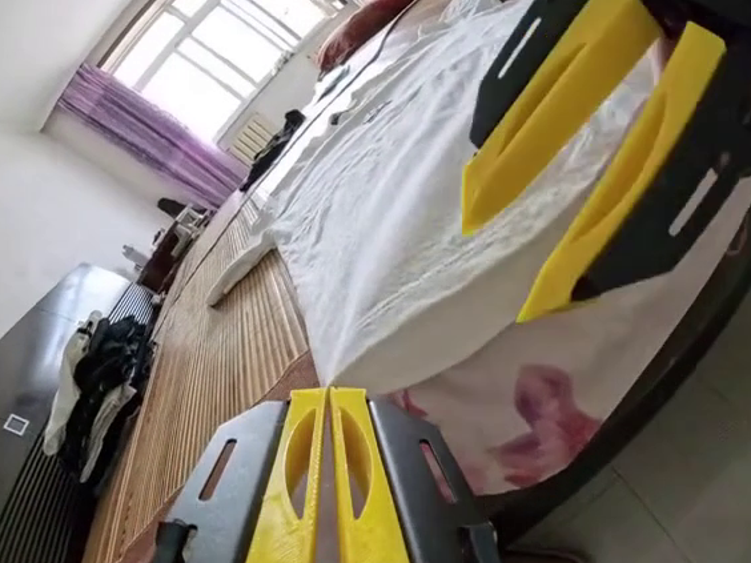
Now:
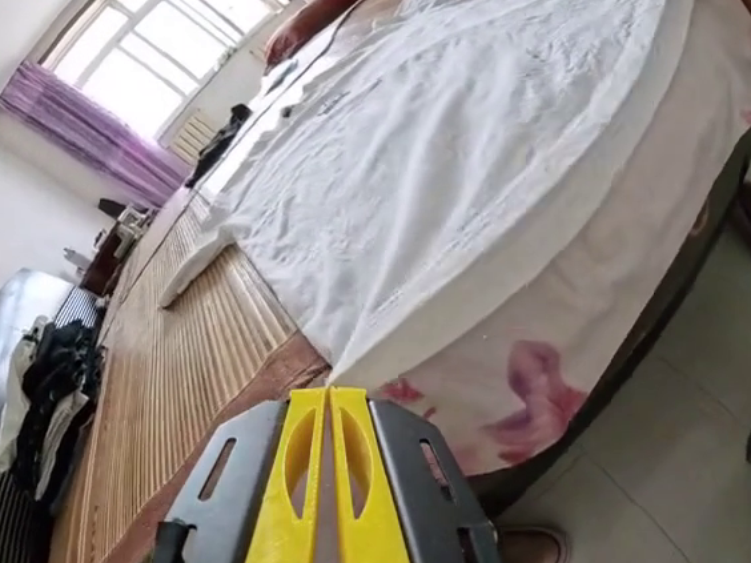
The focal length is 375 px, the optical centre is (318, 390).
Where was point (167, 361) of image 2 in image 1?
[207, 361]
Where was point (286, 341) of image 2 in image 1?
[306, 351]
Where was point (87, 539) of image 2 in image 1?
[120, 523]
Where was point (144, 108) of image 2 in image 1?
[203, 111]
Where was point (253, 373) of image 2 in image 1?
[275, 380]
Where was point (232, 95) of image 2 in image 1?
[288, 99]
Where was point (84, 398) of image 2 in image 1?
[132, 391]
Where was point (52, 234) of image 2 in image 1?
[113, 231]
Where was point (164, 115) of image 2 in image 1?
[223, 118]
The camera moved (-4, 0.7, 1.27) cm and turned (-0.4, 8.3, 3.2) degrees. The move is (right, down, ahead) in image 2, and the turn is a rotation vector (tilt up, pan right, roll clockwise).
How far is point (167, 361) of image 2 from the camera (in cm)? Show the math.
Same point in image 1: (207, 361)
Lens distortion: too large to triangulate
Estimated depth: about 62.7 cm
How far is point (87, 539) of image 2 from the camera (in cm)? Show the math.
Same point in image 1: (120, 523)
Lens distortion: too large to triangulate
Estimated depth: about 54.9 cm
